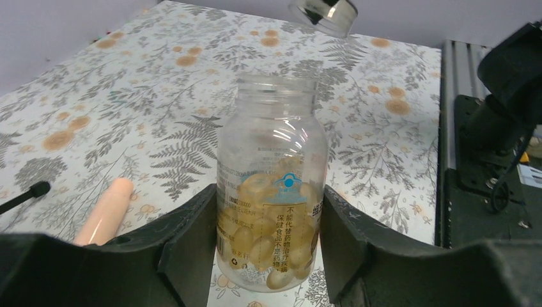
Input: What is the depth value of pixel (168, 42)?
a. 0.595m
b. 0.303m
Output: a.
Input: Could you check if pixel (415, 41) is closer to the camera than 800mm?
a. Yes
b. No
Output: a.
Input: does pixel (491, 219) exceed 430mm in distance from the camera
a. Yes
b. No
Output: b.
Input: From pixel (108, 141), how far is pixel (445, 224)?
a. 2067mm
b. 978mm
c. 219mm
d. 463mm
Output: d.
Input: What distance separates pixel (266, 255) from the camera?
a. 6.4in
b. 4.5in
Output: b.
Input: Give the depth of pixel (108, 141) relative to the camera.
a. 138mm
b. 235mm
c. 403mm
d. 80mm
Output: c.
